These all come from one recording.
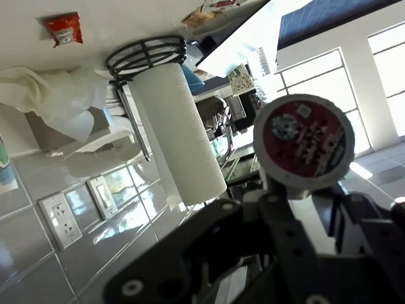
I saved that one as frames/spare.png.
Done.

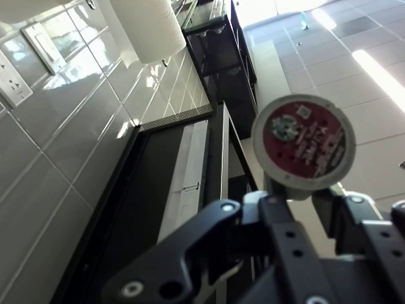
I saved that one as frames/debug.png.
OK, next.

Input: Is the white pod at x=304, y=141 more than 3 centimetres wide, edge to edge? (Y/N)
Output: Y.
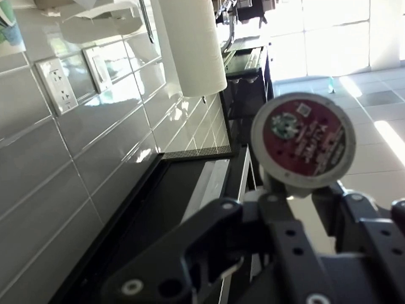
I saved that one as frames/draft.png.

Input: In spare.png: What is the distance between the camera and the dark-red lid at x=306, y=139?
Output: Approx. 14.0 centimetres.
